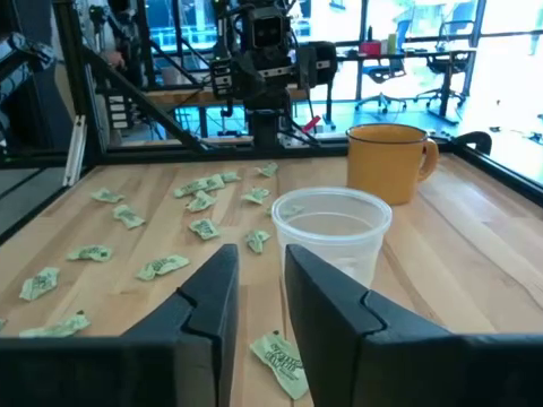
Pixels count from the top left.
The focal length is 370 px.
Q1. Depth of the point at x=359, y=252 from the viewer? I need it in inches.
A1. 12.1 inches

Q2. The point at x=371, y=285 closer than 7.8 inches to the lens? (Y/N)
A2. N

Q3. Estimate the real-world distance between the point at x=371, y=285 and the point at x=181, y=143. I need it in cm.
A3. 54.5 centimeters

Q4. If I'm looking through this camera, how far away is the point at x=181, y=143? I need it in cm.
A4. 78.5 centimeters

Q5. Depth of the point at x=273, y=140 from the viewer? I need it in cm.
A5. 74.1 centimeters

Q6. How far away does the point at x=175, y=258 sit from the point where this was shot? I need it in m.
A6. 0.417 meters

